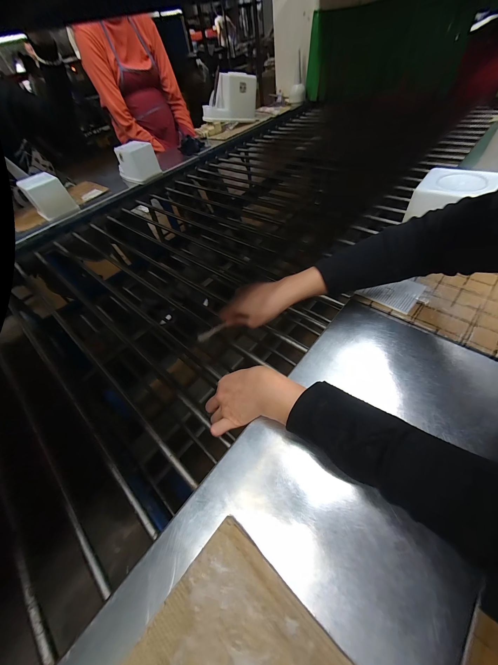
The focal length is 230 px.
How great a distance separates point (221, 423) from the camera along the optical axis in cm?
29.2

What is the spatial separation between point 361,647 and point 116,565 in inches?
13.98

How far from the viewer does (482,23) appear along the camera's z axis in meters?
0.906

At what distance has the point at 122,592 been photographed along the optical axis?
218 millimetres

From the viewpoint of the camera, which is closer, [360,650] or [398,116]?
[360,650]

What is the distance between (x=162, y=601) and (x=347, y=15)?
2.041 metres

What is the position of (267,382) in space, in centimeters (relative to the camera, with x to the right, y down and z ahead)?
(2.0, 5.7, 26.4)

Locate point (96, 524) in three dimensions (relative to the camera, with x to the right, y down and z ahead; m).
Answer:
(-0.250, 0.315, 0.383)

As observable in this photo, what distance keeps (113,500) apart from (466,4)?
1.904m

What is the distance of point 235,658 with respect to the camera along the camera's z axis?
0.600ft

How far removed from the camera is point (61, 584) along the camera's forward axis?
0.360 meters

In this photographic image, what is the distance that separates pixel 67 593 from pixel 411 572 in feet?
1.587

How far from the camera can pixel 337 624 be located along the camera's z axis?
189 mm

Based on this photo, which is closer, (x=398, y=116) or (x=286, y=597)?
(x=286, y=597)

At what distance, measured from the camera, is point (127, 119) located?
45.72 inches

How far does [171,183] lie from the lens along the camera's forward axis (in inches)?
38.36

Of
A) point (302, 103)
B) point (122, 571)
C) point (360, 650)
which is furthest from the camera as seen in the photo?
point (302, 103)

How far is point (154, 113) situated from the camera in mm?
1265

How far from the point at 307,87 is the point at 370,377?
185.0 centimetres

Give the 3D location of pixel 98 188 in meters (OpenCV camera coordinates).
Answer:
(-0.594, -0.569, 0.921)

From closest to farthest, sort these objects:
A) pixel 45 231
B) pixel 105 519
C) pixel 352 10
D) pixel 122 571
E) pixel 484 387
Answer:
pixel 484 387 → pixel 122 571 → pixel 105 519 → pixel 45 231 → pixel 352 10

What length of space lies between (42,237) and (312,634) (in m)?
1.095
